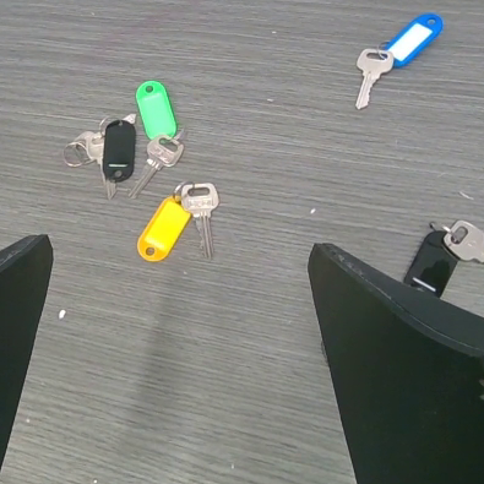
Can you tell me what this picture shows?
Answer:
Several metal keys with blue, green, yellow and black tags lie scattered on a grey wood-grain surface, with two black gripper fingers reaching in from the edges.
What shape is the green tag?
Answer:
It is a flat, elongated shape with rounded ends.
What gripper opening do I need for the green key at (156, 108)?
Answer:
2cm.
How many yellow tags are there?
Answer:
Just one.
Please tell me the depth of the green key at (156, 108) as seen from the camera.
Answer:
34cm.
